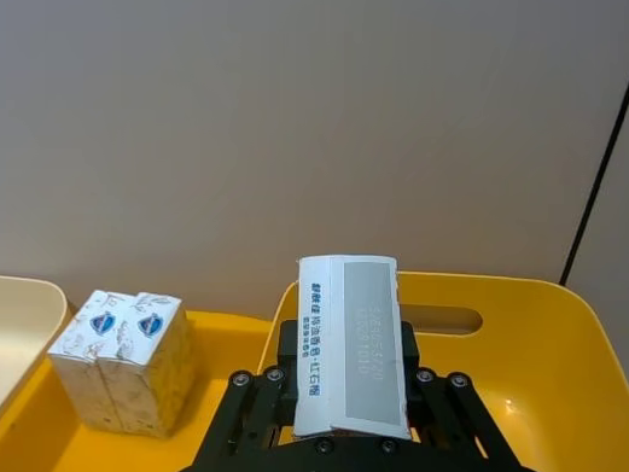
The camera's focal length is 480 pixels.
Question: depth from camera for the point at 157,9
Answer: 25.2 cm

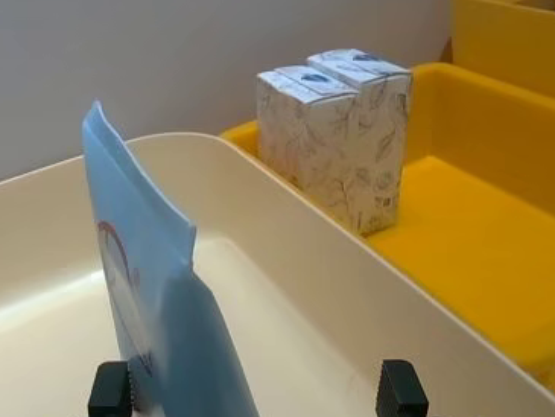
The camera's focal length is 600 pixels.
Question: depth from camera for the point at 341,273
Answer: 27.2 cm

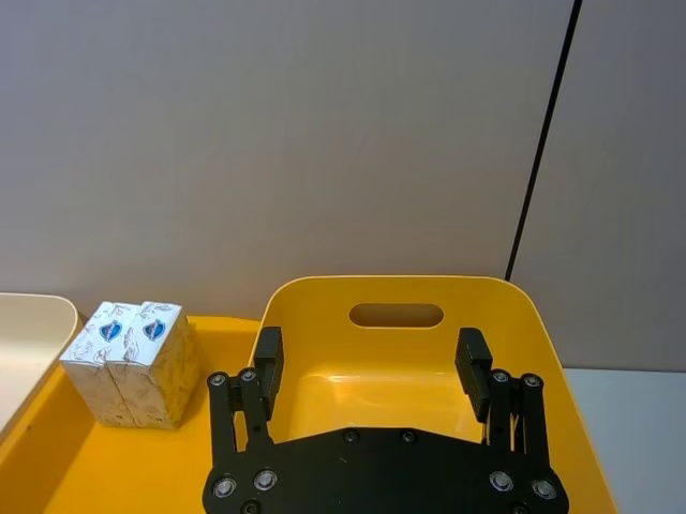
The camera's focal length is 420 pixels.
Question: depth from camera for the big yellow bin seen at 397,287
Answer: 34.7 cm

